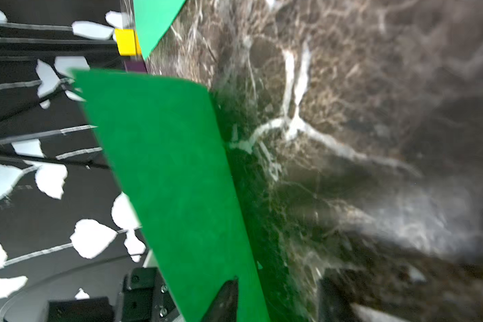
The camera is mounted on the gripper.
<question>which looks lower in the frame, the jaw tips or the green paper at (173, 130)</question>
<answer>The jaw tips are lower in the frame.</answer>
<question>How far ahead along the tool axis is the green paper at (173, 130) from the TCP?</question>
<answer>The fingertips would draw level with the green paper at (173, 130) after a forward move of 4.6 centimeters.</answer>
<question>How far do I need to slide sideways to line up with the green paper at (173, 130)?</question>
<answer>The left-right offset of the green paper at (173, 130) with respect to the end effector is 5.2 centimeters left.</answer>
